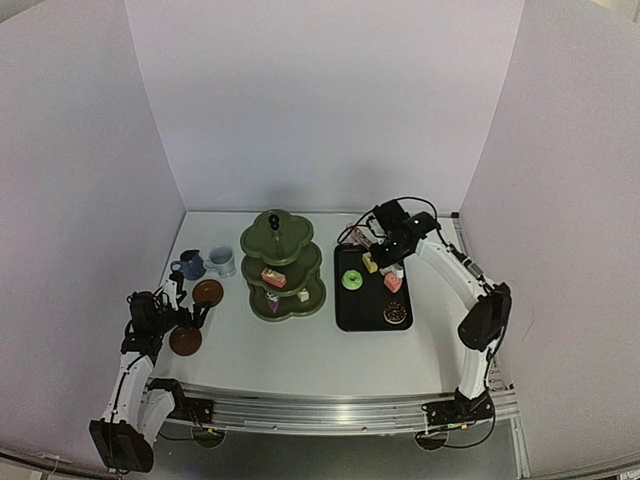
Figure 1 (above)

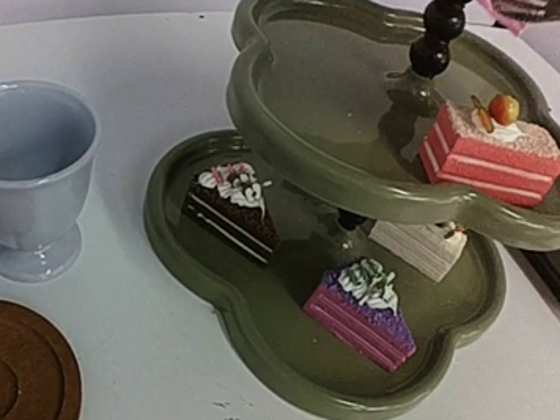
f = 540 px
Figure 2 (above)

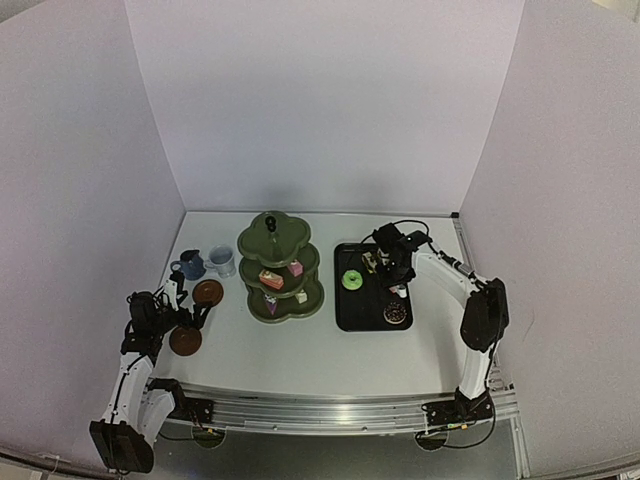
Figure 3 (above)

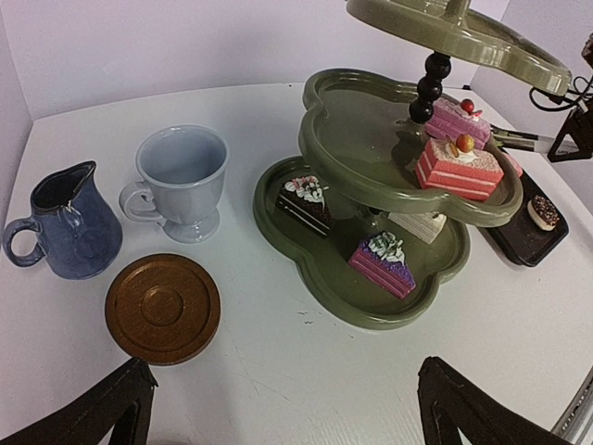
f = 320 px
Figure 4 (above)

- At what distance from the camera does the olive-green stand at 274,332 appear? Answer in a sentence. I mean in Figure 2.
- I'd estimate 31.8 centimetres.
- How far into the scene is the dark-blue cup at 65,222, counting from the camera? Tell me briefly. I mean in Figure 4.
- 23.0 centimetres, roughly.
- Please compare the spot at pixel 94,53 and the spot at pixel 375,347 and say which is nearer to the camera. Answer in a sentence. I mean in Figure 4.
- The spot at pixel 375,347 is nearer.
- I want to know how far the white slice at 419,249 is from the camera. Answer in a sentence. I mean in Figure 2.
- I'd say 37.8 centimetres.
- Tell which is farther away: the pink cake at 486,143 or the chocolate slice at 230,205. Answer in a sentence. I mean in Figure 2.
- The chocolate slice, it's more distant.
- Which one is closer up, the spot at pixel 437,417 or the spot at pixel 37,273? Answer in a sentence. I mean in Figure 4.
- It looks like the spot at pixel 437,417 is nearer.
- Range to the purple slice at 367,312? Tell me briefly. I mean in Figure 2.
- Looks like 31.1 centimetres.
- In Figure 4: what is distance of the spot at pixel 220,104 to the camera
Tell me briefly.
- Estimated at 49.7 centimetres.
